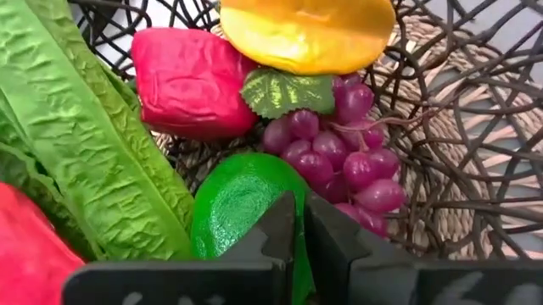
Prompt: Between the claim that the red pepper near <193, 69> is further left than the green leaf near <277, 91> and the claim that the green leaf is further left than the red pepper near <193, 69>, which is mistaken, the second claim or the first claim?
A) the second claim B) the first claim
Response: A)

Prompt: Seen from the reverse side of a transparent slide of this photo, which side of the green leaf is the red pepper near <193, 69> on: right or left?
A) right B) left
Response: A)

